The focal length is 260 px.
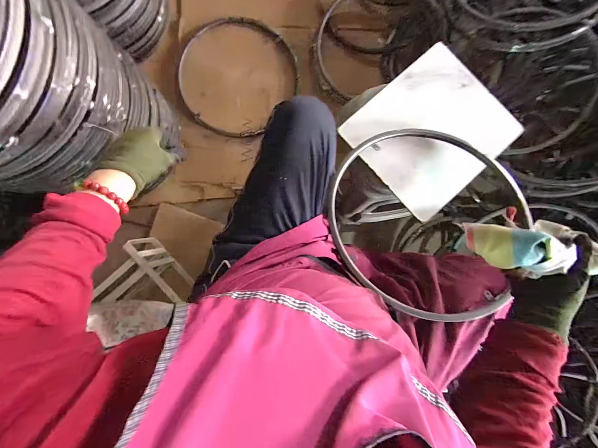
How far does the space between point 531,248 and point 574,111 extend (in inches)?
29.50

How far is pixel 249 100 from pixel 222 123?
0.12 metres

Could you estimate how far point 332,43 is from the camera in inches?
38.06

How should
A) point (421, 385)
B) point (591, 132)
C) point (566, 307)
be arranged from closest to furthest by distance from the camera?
1. point (421, 385)
2. point (566, 307)
3. point (591, 132)

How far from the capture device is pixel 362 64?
964mm

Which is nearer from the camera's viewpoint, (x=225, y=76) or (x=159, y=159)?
(x=159, y=159)

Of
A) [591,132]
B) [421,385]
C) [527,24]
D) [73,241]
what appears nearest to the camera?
[421,385]

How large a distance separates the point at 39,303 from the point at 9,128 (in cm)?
27.8

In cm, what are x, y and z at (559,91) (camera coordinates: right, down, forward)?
(79.6, -40.4, 80.9)

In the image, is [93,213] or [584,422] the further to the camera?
[584,422]

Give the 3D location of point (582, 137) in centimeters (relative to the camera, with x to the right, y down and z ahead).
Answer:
(79.2, -24.3, 74.0)

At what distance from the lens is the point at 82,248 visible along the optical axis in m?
0.29

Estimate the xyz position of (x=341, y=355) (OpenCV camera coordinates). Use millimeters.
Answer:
(34, 107, 214)

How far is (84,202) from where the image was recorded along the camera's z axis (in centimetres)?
30.3

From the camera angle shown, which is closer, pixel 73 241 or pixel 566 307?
pixel 73 241

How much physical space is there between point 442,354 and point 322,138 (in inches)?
16.11

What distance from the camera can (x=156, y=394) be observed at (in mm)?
134

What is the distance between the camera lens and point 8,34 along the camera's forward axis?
1.053ft

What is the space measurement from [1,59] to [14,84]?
29mm

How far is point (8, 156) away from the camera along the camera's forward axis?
1.278 feet

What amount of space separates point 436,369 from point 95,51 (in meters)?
0.79

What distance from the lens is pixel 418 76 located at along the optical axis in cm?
60.9

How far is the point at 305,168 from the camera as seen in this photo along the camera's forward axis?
431 mm
